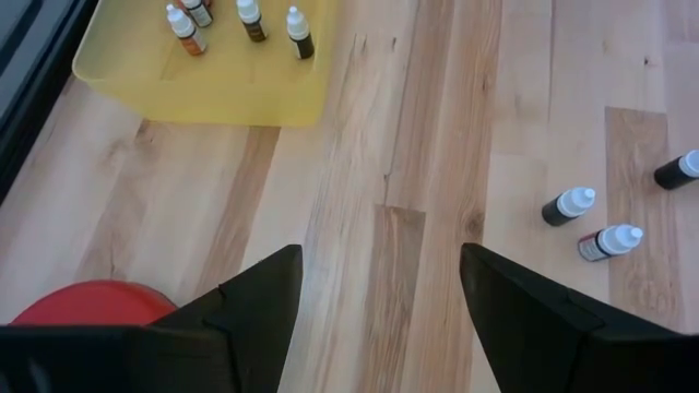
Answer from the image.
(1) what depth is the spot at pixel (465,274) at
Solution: 10.2 cm
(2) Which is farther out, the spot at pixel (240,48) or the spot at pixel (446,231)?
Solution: the spot at pixel (240,48)
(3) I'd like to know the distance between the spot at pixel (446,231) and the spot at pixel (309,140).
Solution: 13.3 cm
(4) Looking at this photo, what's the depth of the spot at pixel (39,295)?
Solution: 27.3 cm
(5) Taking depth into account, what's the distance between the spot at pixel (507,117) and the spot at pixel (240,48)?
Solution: 25.0 cm
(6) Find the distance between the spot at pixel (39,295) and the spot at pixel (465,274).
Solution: 32.9 cm
